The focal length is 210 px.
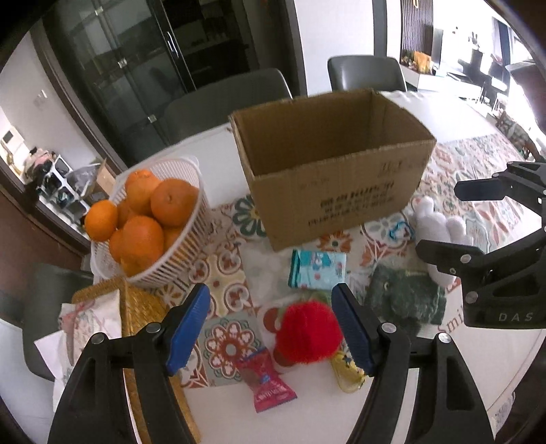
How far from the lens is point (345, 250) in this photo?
28.9 centimetres

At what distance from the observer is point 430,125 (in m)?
0.409

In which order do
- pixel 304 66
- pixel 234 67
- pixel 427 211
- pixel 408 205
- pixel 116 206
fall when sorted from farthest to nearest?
pixel 234 67 → pixel 304 66 → pixel 116 206 → pixel 408 205 → pixel 427 211

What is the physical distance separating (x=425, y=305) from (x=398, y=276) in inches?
2.17

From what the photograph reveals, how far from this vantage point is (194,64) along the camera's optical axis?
1.083 meters

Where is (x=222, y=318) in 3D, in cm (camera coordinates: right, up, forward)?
(-6.7, -12.1, 27.1)

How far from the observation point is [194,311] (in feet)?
0.298

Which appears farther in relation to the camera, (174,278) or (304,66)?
(304,66)

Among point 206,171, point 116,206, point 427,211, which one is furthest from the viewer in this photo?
point 206,171

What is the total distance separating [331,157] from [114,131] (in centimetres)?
158.5

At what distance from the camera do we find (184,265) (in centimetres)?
30.2

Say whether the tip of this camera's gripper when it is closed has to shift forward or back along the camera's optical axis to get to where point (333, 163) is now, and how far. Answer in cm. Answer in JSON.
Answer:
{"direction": "forward", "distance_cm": 4.6}

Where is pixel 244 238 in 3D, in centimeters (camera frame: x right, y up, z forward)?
(-4.1, -1.1, 32.9)

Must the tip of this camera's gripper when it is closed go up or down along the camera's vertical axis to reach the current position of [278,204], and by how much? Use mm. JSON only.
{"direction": "up", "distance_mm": 63}

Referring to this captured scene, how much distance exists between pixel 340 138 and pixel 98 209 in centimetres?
44.8

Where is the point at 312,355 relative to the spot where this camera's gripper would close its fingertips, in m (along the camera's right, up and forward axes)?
(0.043, -0.091, 0.054)

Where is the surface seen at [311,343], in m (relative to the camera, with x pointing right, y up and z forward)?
(0.040, -0.110, 0.184)

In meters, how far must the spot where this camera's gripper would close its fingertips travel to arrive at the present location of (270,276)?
0.163

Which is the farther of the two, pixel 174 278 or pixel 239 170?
pixel 239 170

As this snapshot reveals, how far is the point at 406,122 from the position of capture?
0.216 meters

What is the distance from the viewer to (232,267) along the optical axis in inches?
12.14

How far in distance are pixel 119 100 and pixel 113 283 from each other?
144.8 centimetres

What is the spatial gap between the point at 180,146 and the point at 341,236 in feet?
1.590

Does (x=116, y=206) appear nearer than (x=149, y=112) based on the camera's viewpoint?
Yes

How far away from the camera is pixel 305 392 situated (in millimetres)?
204

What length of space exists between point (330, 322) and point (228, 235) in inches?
8.27

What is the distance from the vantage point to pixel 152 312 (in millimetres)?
252
